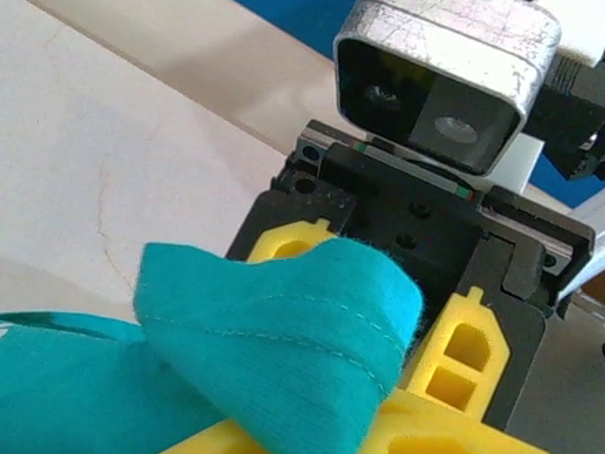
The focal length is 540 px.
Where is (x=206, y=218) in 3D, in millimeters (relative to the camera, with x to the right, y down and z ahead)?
(-101, -10, 585)

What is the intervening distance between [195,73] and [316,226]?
64.9 centimetres

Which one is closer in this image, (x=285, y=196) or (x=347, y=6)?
(x=285, y=196)

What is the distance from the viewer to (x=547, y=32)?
0.10m

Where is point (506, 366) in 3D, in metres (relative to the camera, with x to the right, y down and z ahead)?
(0.052, 0.035, 0.135)

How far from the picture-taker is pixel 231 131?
710 mm

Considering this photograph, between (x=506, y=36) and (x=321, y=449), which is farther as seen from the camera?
(x=506, y=36)

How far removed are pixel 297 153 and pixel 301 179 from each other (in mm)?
15

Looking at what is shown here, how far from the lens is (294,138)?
0.78 meters

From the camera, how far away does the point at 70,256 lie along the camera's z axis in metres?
0.48

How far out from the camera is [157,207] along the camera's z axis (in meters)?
0.56

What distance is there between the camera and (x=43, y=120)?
0.57m

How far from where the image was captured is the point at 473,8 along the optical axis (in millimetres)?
105

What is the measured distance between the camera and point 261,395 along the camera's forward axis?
0.07m

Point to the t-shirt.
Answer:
(270, 332)

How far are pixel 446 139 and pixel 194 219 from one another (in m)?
0.47

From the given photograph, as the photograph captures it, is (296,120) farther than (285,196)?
Yes

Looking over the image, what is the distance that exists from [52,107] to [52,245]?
0.19 metres
